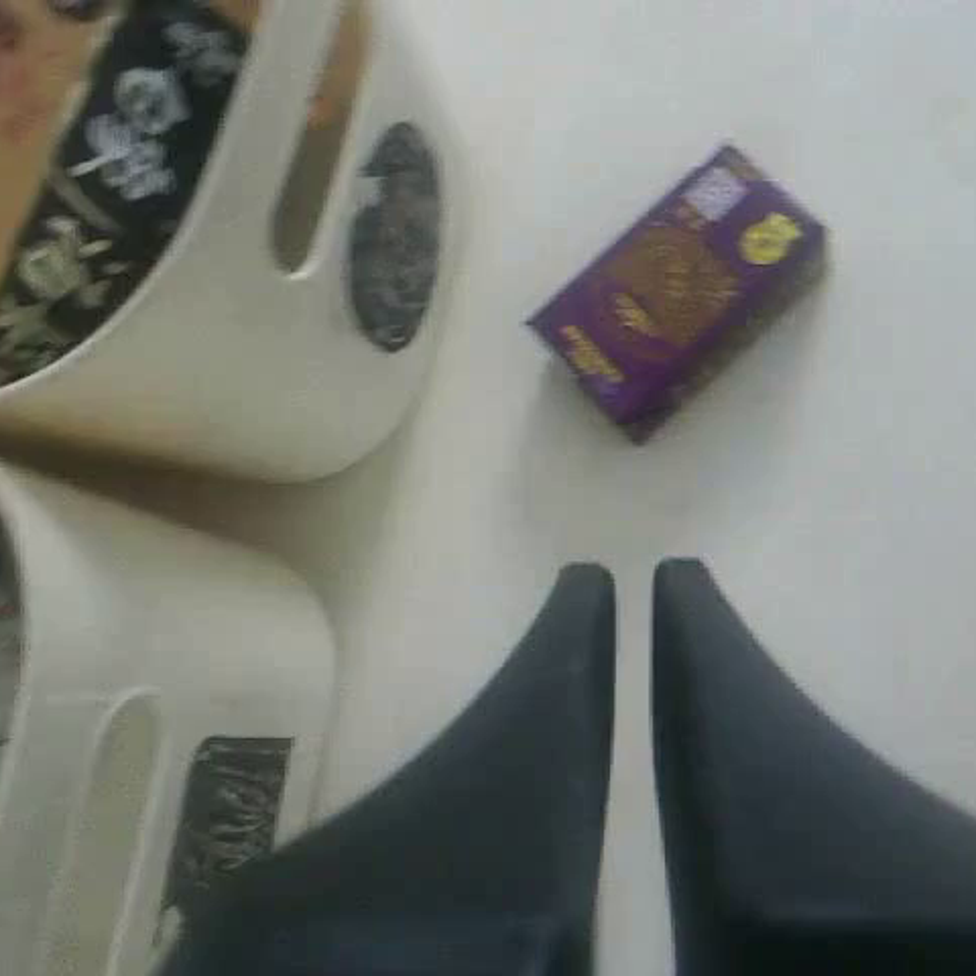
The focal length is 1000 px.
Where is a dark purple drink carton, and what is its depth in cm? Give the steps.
Position in the image: (676, 291)
Opposite edges: (580, 386), (783, 192)
Size in the image = sqrt((783 - 580)^2 + (386 - 192)^2) = 281 px
Physical size: about 8.5 cm
Distance = focal length * physical size / size in the image = 1000 * 8.5 / 281 = 30.2 cm
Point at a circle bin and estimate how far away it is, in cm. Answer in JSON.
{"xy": [247, 387], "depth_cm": 26.9}
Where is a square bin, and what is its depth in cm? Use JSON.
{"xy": [145, 669], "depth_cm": 24.1}
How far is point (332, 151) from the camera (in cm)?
28.6
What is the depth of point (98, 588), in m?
0.235
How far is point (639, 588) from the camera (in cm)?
31.7
